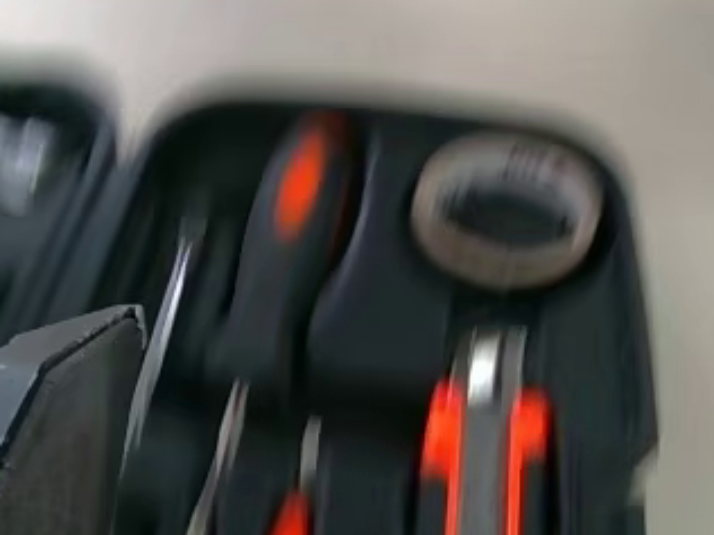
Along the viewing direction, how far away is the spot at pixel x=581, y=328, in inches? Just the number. 8
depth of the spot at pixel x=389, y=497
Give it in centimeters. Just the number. 19
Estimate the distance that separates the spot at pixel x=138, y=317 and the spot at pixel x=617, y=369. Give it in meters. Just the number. 0.13
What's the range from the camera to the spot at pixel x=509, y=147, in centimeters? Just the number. 25
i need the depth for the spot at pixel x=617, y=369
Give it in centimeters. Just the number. 20
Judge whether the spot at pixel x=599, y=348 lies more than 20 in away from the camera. No.
